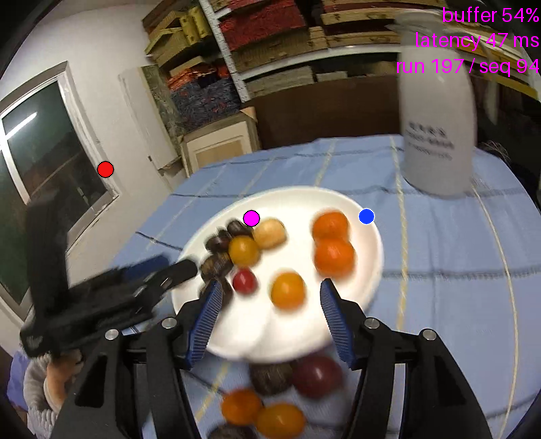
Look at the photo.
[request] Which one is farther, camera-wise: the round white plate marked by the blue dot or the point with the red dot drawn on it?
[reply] The point with the red dot drawn on it
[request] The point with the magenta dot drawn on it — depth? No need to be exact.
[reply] Approx. 13 inches
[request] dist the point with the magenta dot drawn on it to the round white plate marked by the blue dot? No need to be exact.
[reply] Approx. 7 inches
